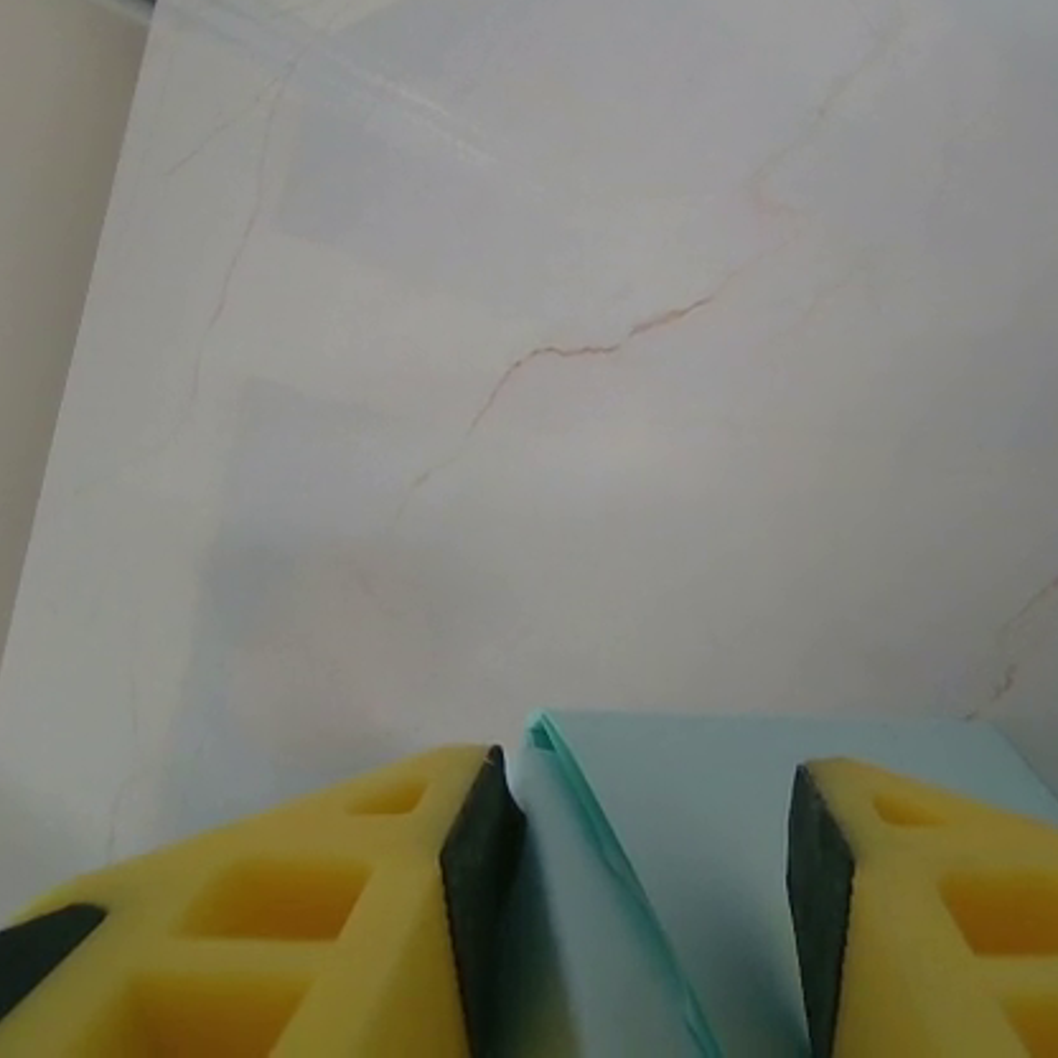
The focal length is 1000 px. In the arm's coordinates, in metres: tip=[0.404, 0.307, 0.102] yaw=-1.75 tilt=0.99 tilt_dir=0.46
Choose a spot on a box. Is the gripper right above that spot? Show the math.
Box: pixel (723, 855)
Spot straight below the gripper: (737, 798)
Gap right in the picture ≈ -0.001 m
Gap up in the picture ≈ -0.005 m
Picture right, in the arm's axes = (cos(yaw), sin(yaw)) = (cos(-1.75), sin(-1.75)) = (-0.178, -0.984)
Picture up, in the arm's axes = (-sin(yaw), cos(yaw)) = (0.984, -0.178)
Move = gap right × picture right + gap up × picture up = -0.001 × (-0.178, -0.984) + (-0.005) × (0.984, -0.178) = (-0.005, 0.002) m
Goal = tip + move = (0.404, 0.307) + (-0.005, 0.002) = (0.399, 0.309) m
Distance to move = √((-0.005)² + 0.002²) = 0.005 m
Lined up (within 0.02 m)? 0.005 < 0.02, so yes
